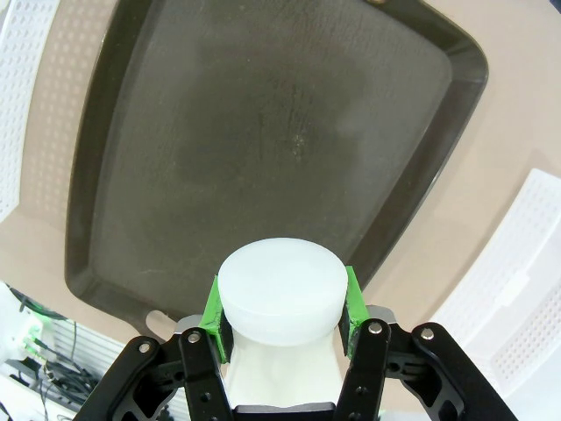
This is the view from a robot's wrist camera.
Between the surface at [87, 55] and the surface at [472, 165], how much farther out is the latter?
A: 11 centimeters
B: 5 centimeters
B
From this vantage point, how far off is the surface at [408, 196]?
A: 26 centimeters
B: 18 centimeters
A
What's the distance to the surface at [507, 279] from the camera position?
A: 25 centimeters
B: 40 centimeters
A
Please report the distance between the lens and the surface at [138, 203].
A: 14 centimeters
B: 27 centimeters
B
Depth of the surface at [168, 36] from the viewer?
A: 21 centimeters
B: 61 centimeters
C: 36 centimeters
A
